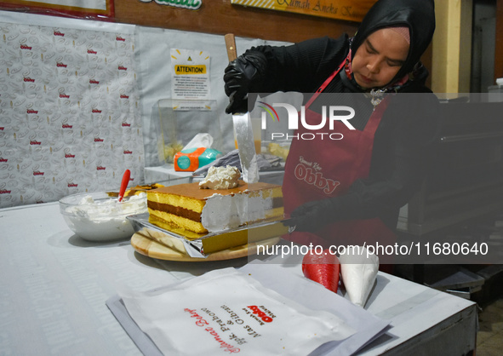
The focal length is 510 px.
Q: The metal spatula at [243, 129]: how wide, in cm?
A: about 3.8 cm
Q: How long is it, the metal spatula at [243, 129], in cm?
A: about 36.1 cm
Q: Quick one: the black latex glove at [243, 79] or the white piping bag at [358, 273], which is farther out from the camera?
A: the black latex glove
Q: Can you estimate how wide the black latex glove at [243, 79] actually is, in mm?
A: about 97 mm
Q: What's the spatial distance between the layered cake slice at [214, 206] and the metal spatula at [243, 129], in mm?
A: about 242 mm
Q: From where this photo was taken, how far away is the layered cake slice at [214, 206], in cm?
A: about 106.2 cm
